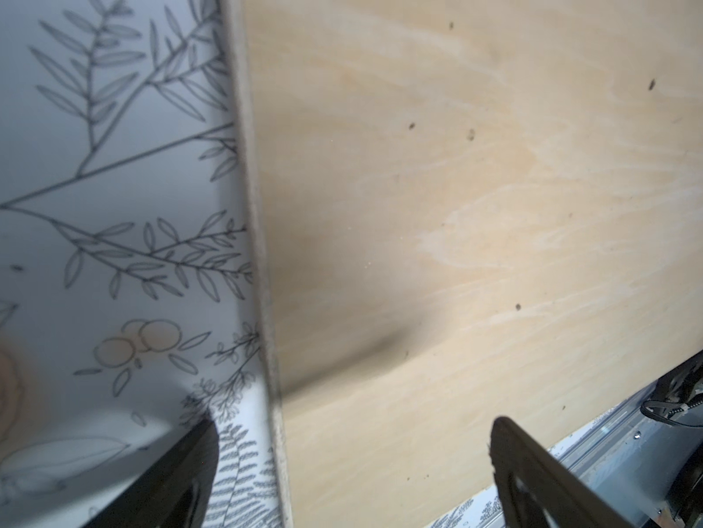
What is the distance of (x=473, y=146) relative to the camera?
9.3cm

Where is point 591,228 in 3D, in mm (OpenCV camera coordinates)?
(113, -16, 139)

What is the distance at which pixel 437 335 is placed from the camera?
0.119 meters

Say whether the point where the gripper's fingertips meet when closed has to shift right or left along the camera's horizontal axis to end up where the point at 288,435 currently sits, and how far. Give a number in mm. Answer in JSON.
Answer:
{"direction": "left", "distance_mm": 23}

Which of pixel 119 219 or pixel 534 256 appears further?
pixel 534 256

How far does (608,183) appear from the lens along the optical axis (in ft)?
0.437

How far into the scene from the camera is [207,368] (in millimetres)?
86

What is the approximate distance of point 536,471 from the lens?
0.072 metres

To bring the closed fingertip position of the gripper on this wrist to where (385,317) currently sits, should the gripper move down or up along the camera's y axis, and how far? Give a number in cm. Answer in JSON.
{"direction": "up", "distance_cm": 3.2}

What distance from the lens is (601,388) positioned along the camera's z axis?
224 mm

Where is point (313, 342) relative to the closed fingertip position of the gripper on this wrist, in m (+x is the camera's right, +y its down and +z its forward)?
(-0.012, -0.026, 0.002)

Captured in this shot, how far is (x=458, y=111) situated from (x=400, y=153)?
22mm

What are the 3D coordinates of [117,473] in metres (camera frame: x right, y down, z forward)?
(-0.068, 0.057, 0.086)

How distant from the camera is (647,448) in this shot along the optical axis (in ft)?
1.218

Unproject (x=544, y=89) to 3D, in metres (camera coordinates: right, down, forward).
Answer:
(0.064, -0.054, 0.098)

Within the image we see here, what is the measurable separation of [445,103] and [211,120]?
62mm

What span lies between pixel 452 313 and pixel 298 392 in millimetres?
64

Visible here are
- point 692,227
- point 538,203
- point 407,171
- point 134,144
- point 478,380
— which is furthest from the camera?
point 692,227

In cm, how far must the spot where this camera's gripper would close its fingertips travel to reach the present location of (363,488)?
6.2

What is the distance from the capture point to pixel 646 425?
0.336m

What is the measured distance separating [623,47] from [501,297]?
0.316 feet

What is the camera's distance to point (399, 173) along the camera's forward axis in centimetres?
8.6

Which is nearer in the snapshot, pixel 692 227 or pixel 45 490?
pixel 45 490

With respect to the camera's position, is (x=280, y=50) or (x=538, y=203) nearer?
(x=280, y=50)

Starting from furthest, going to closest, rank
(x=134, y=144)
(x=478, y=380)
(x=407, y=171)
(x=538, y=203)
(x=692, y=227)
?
1. (x=692, y=227)
2. (x=478, y=380)
3. (x=538, y=203)
4. (x=407, y=171)
5. (x=134, y=144)

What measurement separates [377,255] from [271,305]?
3.5 centimetres

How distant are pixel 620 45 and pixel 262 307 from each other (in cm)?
15.2
